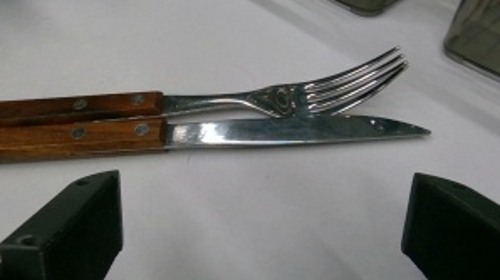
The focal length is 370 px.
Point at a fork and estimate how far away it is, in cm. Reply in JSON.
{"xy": [326, 96], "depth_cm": 15.8}
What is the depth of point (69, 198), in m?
0.079
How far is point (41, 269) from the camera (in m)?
0.061
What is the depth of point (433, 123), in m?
0.150
